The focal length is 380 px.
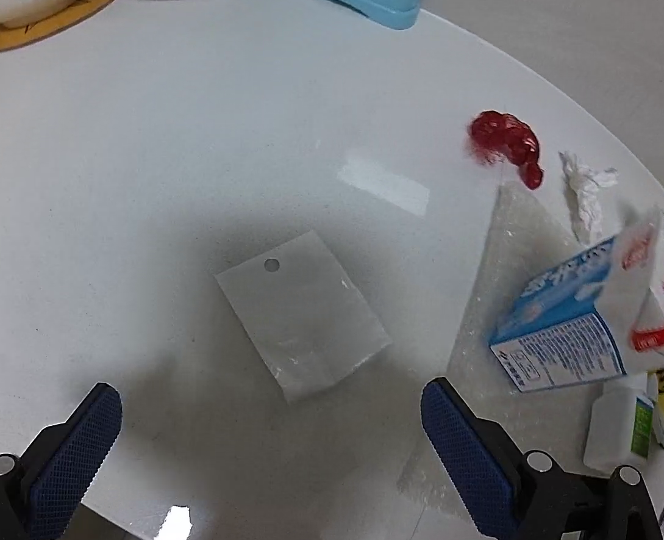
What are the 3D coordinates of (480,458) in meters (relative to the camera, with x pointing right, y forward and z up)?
(0.037, 0.076, -0.043)

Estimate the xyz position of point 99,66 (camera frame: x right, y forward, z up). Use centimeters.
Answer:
(-18.0, 22.9, 17.0)

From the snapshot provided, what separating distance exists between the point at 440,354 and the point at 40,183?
0.861ft

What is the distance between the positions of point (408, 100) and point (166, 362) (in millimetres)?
260

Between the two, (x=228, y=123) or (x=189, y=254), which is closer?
(x=189, y=254)

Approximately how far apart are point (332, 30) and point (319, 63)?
6.7cm

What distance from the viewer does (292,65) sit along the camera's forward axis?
267mm

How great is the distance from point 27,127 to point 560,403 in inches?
16.56

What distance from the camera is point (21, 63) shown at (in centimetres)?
21.8

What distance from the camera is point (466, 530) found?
0.162 m

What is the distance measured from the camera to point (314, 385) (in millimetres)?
175

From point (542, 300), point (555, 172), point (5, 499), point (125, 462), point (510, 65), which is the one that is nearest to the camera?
point (5, 499)

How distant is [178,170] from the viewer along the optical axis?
0.205 m

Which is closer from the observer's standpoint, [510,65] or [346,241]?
[346,241]

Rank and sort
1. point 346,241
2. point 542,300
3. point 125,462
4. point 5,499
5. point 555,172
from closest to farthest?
point 5,499 < point 125,462 < point 542,300 < point 346,241 < point 555,172

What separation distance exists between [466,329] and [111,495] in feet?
0.678

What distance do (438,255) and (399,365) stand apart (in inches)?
2.86

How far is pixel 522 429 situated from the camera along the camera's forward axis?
19.2 centimetres

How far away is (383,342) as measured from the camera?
19.2cm

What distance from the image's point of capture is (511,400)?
197 millimetres

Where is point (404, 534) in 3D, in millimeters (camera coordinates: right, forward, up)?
(43, 155, -132)

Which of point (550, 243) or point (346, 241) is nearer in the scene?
point (346, 241)

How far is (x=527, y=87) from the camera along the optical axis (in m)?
0.355
